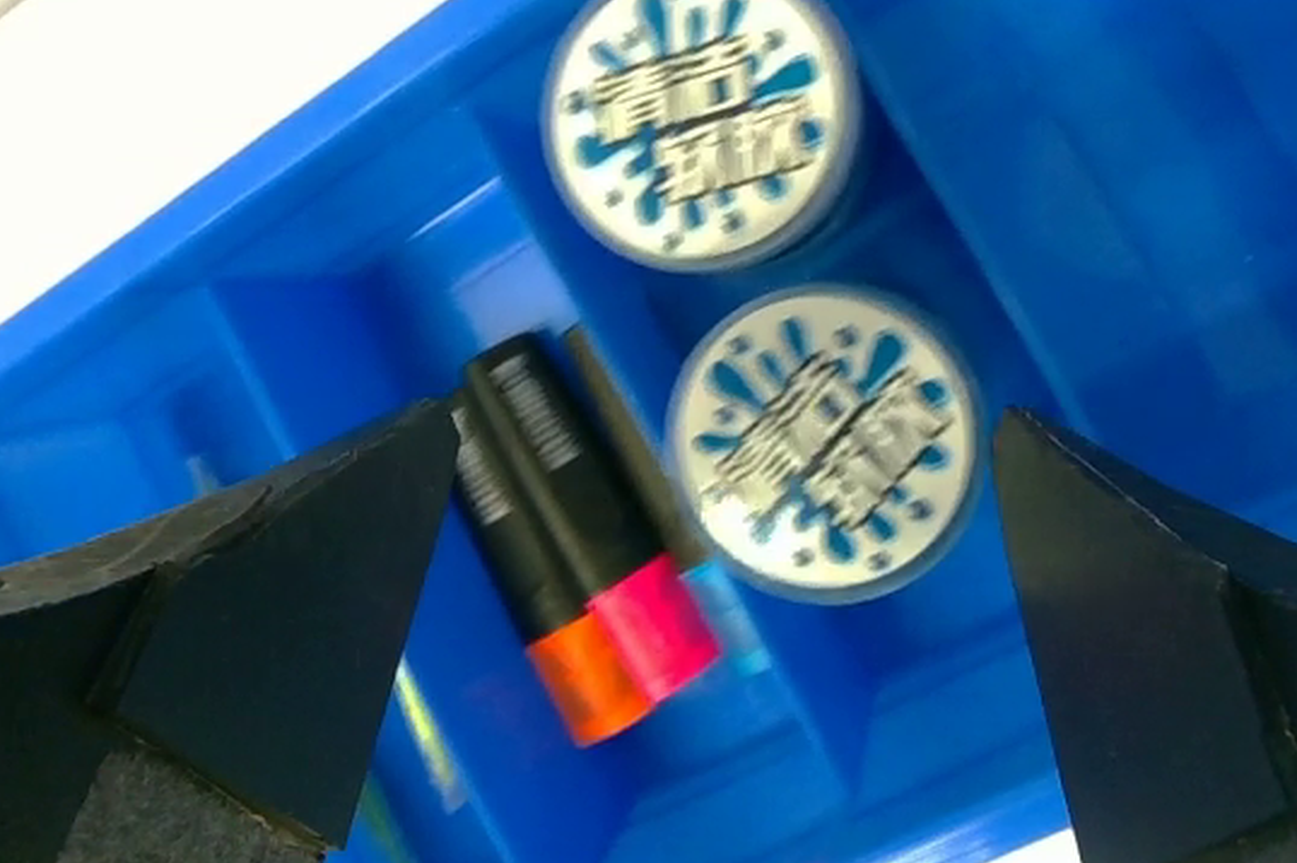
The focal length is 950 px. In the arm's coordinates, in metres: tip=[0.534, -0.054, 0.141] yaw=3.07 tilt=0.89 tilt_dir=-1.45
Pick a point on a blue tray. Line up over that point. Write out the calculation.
Blue tray: at (1170, 15)
Going straight down, the gripper lands at: (771, 398)
Offset right in the image ≈ 0.087 m
Offset up in the image ≈ 0.091 m
Image right, in the arm's axes = (cos(yaw), sin(yaw)) = (cos(3.07), sin(3.07)) = (-0.997, 0.072)
Image up, in the arm's axes = (-sin(yaw), cos(yaw)) = (-0.072, -0.997)
Move = offset right × image right + offset up × image up = 0.087 × (-0.997, 0.072) + 0.091 × (-0.072, -0.997) = (-0.093, -0.084) m
Goal = tip + move = (0.534, -0.054) + (-0.093, -0.084) = (0.441, -0.138) m
Distance to move = √((-0.093)² + (-0.084)²) = 0.125 m
Lined up before moving (within 0.02 m)? 0.125 ≥ 0.02, so no
